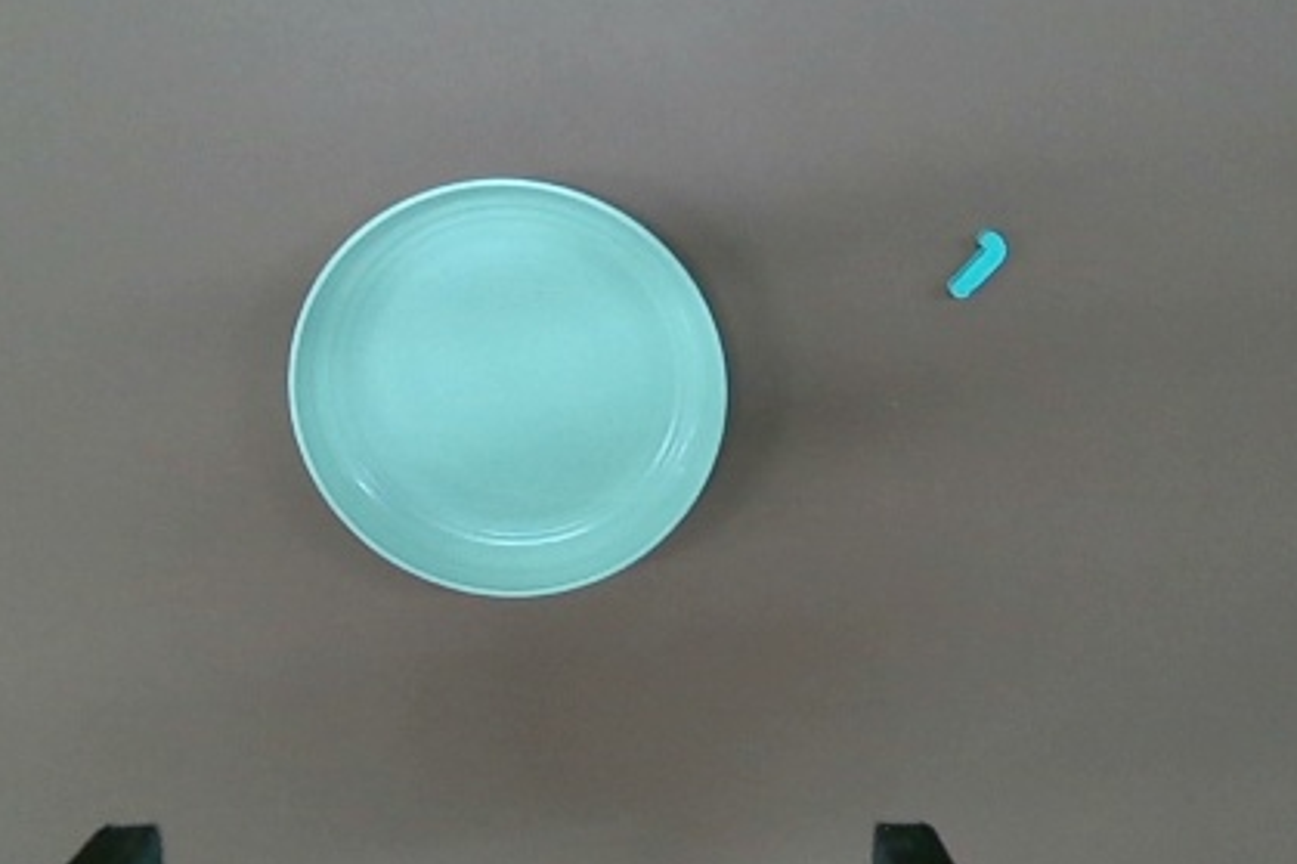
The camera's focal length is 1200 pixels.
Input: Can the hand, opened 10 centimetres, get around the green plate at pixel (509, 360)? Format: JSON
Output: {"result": false}
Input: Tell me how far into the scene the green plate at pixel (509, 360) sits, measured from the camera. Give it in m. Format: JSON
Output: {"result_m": 0.56}
